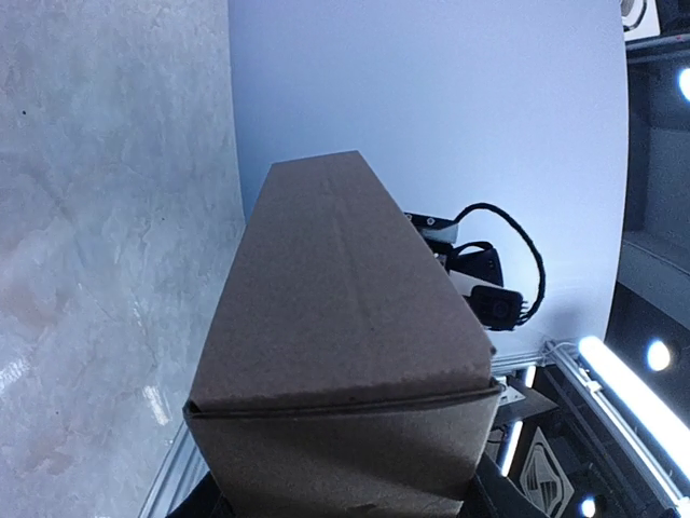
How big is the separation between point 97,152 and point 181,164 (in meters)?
0.178

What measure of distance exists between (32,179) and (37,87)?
0.209ft

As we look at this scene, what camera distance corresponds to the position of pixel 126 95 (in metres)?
0.297

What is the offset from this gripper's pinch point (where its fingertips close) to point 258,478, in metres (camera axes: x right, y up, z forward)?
(-0.017, 0.011, -0.034)

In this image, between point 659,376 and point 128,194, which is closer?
point 128,194

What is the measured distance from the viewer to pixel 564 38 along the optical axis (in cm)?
67.2

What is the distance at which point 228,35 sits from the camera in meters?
0.608

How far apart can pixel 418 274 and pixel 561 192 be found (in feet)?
2.857

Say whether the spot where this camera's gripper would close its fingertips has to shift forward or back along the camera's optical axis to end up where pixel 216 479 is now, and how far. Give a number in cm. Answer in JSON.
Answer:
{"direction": "back", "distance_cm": 3.4}

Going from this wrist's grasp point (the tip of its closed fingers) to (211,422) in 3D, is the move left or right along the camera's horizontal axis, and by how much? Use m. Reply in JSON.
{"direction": "left", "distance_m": 0.022}

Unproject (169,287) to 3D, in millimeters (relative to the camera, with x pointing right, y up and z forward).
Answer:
(-195, -31, 390)

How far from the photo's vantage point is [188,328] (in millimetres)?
430

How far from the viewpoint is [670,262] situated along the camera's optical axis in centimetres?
191.7

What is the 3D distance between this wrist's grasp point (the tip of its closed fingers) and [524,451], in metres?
4.510

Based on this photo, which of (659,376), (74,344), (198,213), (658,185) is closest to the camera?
(74,344)

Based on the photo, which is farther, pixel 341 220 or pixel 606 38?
pixel 606 38

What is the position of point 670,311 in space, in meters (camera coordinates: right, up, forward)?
(2.164, -0.343, 1.881)

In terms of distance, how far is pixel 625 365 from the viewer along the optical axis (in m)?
0.665

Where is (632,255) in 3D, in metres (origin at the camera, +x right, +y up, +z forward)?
(2.171, 0.036, 2.325)

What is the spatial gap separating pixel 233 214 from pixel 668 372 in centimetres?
265.7

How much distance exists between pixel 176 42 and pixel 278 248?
1.475 ft

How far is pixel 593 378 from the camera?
0.727m

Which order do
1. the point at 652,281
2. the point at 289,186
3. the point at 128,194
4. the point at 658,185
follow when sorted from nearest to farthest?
the point at 289,186
the point at 128,194
the point at 652,281
the point at 658,185

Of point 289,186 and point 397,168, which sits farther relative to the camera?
point 397,168

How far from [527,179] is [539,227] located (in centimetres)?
11.7

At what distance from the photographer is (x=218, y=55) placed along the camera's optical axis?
0.558 meters

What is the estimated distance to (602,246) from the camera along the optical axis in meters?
0.829
